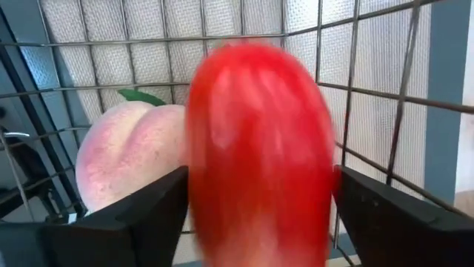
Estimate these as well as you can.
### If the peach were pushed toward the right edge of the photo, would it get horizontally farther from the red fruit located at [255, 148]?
no

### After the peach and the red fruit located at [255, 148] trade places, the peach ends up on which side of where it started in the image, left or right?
right

